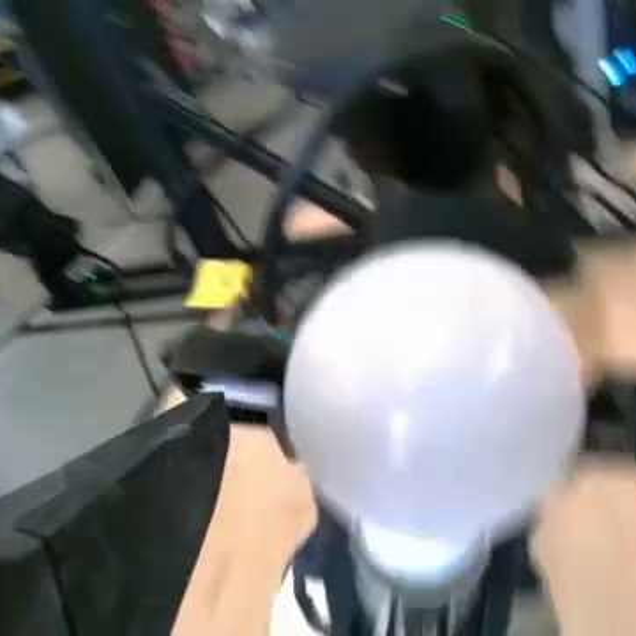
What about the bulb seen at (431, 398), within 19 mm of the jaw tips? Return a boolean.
true
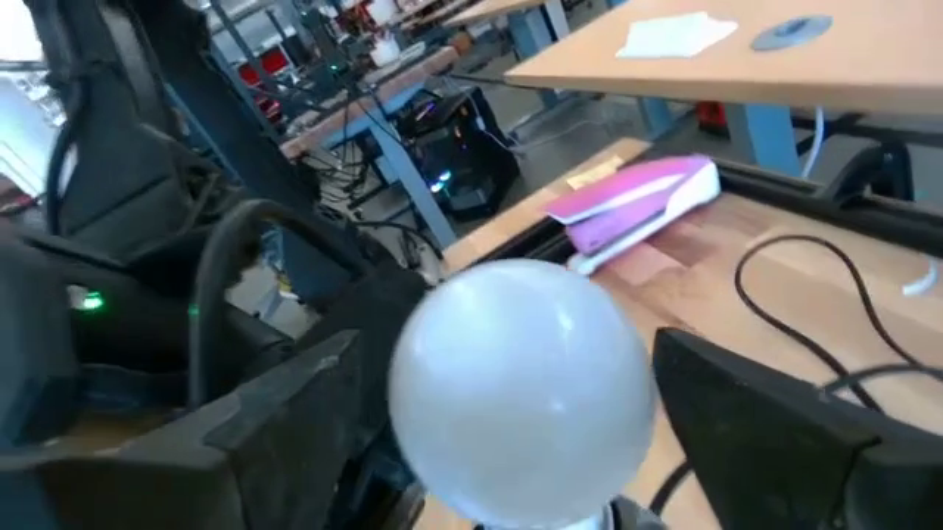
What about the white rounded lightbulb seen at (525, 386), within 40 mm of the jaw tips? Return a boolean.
true
